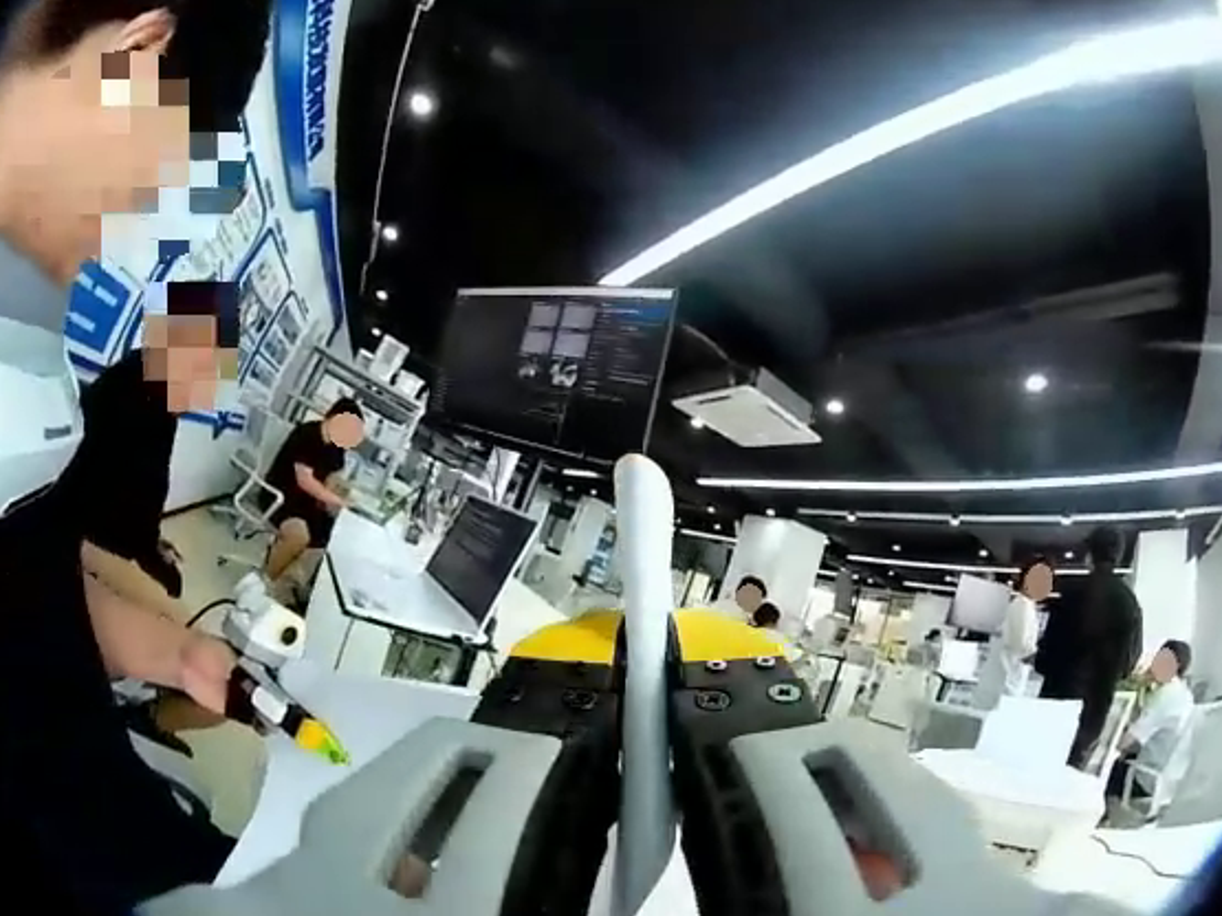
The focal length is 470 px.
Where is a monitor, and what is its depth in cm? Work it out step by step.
Position in the image: (547, 368)
Opposite edges: (535, 447), (565, 289)
Size in pixels = sqrt((565 - 535)**2 + (447 - 289)**2) = 161 px
Real size ~ 33.3 cm
Depth = focal length * real size / size in pixels = 470 * 33.3 / 161 = 97.2 cm
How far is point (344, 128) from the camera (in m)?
2.075
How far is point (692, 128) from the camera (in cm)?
199.6
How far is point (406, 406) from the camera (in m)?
4.571
